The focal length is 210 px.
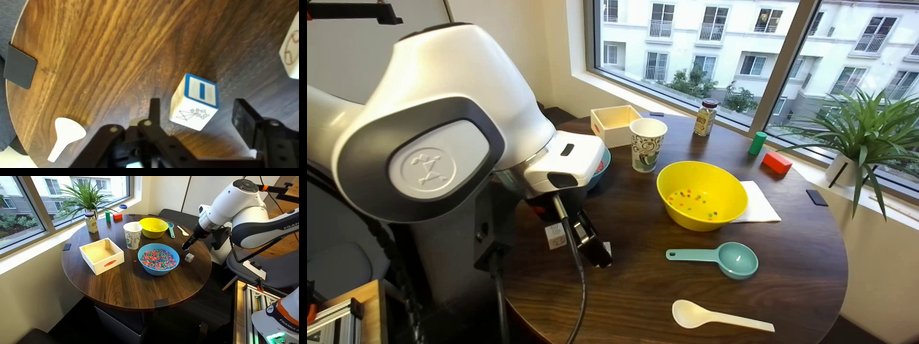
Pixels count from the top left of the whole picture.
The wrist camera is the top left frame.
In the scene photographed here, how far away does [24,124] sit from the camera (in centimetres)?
28.7

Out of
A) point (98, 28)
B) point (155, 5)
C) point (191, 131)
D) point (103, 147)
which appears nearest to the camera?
point (103, 147)

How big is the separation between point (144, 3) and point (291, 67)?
0.335ft

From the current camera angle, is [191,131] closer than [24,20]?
No

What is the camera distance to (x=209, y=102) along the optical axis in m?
0.15

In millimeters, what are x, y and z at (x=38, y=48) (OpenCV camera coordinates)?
(-99, -32, 195)

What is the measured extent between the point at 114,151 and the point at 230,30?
4.30 inches

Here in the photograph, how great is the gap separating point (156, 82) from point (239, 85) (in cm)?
7.1

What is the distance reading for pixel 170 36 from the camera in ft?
0.52

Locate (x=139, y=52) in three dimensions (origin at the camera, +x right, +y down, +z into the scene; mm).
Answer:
(-8, -26, 174)

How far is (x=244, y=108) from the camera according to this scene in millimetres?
143

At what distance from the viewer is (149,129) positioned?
11.6 cm

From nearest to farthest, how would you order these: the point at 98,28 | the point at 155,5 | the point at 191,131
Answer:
the point at 155,5
the point at 98,28
the point at 191,131

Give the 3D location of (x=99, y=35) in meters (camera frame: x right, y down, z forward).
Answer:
(-0.040, -0.039, 0.172)

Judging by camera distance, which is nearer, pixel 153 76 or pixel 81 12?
pixel 81 12

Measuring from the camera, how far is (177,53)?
16.6cm

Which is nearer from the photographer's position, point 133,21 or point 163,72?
point 133,21

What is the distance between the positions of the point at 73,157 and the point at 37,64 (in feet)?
0.58

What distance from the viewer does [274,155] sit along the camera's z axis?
0.284ft

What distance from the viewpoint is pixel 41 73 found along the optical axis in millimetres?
216

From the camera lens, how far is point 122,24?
16.1cm

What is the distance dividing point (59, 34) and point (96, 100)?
0.08m

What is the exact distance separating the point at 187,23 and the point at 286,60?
0.07m
